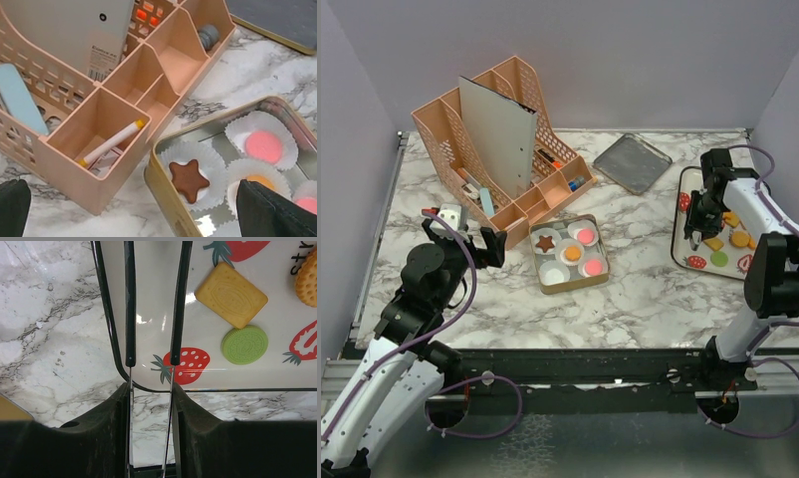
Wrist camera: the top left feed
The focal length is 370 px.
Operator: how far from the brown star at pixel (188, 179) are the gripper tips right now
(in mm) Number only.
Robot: 266
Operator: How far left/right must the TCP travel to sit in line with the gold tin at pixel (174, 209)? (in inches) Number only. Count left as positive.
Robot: -1.3
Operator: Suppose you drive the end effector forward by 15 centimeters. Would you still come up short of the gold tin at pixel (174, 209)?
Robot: no
